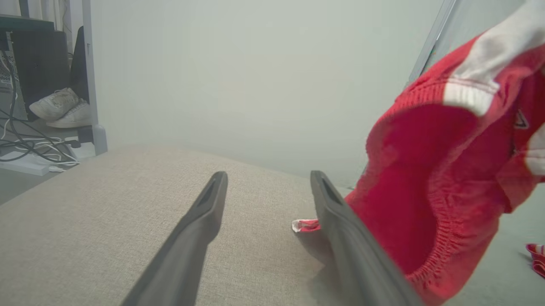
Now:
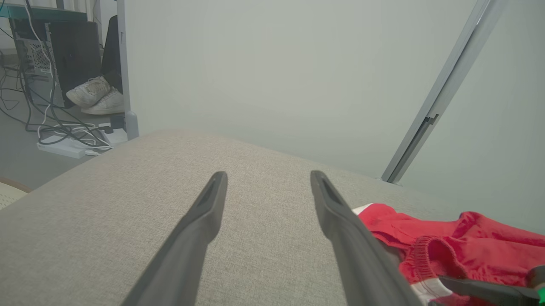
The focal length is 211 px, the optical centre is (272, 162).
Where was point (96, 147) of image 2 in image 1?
[61, 163]
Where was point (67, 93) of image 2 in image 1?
[30, 106]
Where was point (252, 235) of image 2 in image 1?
[217, 259]
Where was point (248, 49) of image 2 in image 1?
[221, 62]
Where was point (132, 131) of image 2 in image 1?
[100, 146]
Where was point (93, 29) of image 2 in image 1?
[61, 38]
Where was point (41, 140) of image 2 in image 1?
[0, 157]
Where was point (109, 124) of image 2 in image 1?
[76, 138]
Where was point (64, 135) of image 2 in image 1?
[25, 150]
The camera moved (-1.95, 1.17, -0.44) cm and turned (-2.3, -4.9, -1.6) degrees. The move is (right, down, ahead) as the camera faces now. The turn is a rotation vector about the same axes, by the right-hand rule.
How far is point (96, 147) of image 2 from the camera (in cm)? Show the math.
Match in image 1: (61, 163)
Lens distortion: too large to triangulate
Depth by eye ≈ 92.6 cm
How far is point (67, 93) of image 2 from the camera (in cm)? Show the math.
Match in image 1: (30, 106)
Lens distortion: too large to triangulate
Depth by eye ≈ 103.2 cm
